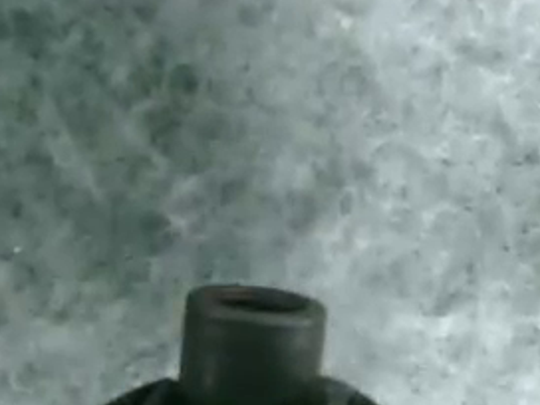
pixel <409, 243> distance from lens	16.6 cm
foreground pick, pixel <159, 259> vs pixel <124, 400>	pixel <124, 400>
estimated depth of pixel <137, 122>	16.5 cm
